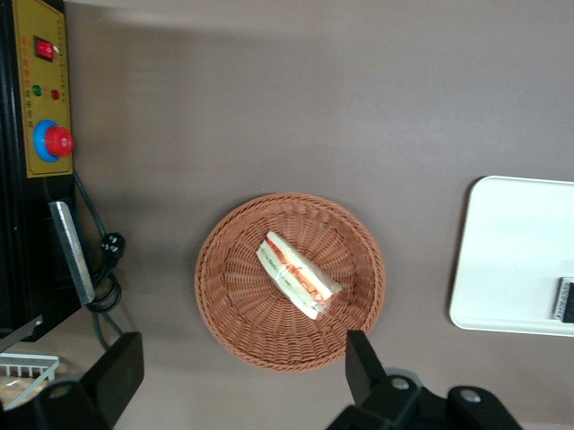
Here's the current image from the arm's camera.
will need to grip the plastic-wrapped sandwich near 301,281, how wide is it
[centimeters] That'd be about 5.7 cm.
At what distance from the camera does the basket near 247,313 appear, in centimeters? Roughly 58.9 cm from the viewpoint.
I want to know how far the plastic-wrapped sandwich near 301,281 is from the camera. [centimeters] About 48.0 cm.
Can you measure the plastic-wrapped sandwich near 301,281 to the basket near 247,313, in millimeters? Approximately 158 mm.
